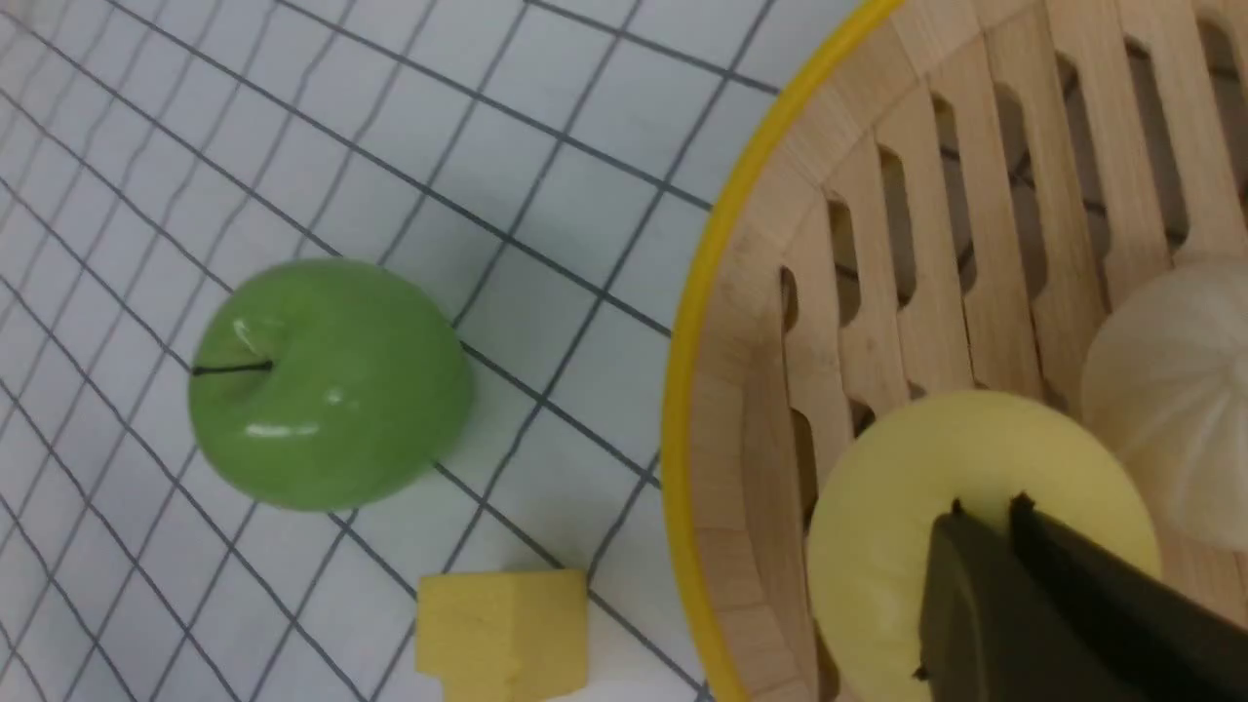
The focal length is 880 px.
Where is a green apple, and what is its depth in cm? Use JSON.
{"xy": [331, 378], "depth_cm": 25.9}
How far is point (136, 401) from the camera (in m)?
0.45
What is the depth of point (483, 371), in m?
0.33
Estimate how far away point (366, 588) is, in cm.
33.3
